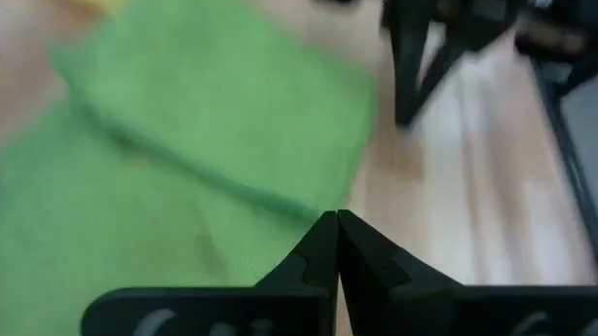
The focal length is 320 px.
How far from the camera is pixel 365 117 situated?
0.758ft

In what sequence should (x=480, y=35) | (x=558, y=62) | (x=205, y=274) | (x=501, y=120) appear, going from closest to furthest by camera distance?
(x=205, y=274) < (x=480, y=35) < (x=558, y=62) < (x=501, y=120)

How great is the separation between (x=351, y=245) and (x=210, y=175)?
0.362ft

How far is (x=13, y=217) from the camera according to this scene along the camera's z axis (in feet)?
0.441

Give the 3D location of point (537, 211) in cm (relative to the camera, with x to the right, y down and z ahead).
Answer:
(18.5, 3.4, 23.9)

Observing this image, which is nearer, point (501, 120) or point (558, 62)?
point (558, 62)

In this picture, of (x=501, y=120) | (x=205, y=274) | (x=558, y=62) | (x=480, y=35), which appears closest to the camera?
(x=205, y=274)

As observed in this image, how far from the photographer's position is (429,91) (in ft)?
0.653

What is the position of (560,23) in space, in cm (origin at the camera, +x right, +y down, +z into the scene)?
(15.6, -8.6, 18.3)

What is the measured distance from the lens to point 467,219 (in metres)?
0.213

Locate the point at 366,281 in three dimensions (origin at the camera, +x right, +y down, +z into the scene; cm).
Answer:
(1.5, 2.5, 6.9)

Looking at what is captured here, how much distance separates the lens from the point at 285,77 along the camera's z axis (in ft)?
0.740

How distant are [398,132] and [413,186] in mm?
44

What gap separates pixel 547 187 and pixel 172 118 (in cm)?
29.5

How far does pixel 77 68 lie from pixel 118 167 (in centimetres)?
6.9

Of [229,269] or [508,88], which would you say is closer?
[229,269]

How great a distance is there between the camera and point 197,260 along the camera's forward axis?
0.485ft

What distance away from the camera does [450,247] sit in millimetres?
196

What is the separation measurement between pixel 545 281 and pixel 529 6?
0.178 metres

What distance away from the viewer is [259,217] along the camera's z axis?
0.168m

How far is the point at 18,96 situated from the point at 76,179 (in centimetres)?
5.7

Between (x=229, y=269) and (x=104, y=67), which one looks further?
(x=104, y=67)

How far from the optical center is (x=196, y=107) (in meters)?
0.190
